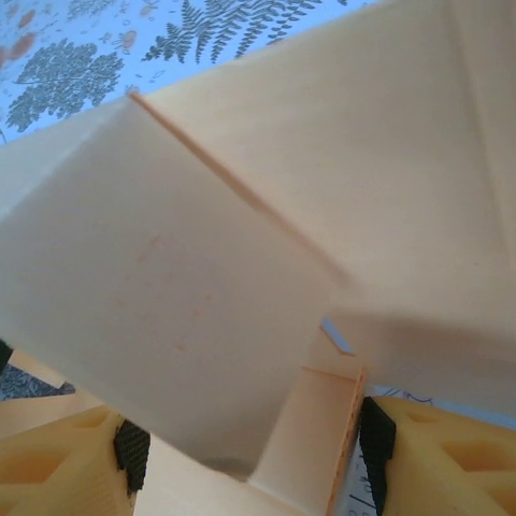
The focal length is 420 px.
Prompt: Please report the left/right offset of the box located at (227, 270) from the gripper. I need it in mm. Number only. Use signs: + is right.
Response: -5

